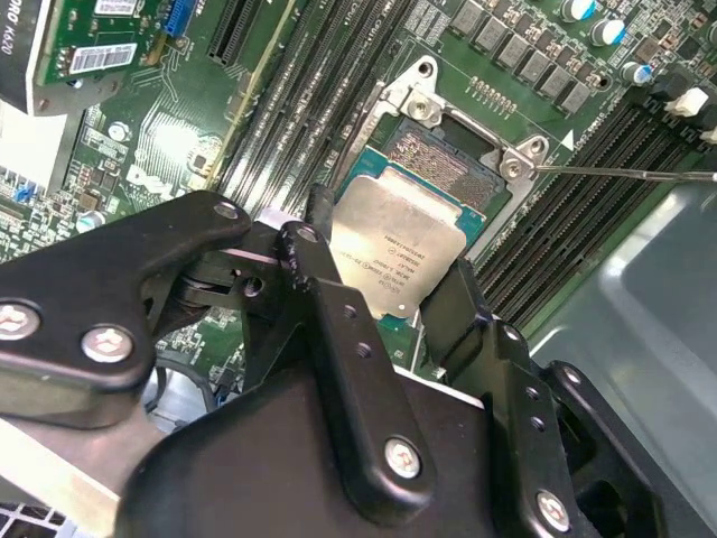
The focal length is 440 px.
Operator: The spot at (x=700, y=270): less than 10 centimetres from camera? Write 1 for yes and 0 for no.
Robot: 0
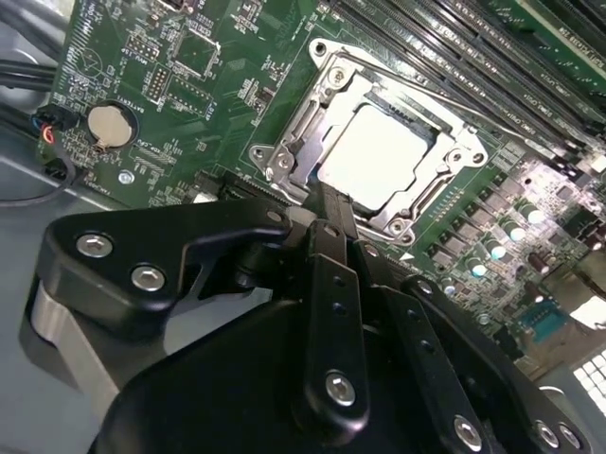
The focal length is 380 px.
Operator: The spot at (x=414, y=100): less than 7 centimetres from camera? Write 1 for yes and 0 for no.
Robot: 0
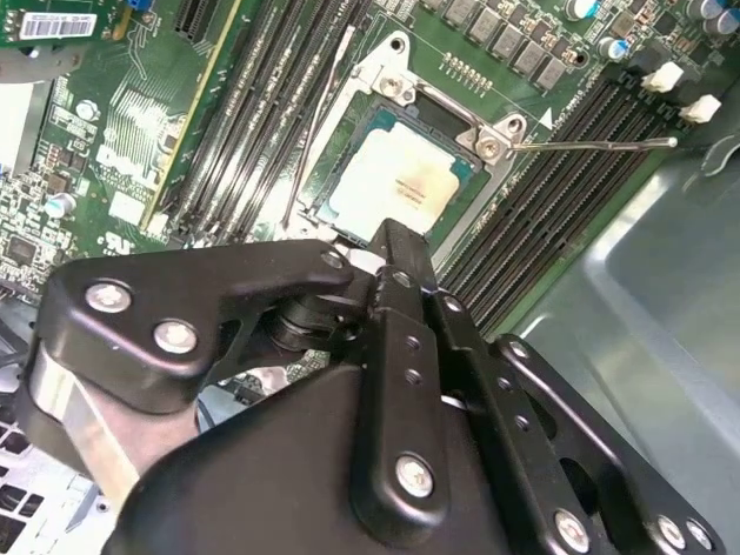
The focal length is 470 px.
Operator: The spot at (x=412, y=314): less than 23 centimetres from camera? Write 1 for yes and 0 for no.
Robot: 1
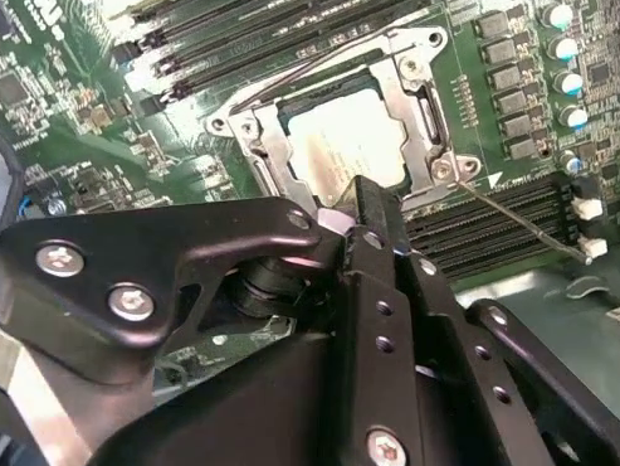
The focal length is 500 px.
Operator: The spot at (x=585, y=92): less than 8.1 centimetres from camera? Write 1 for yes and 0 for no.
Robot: 0
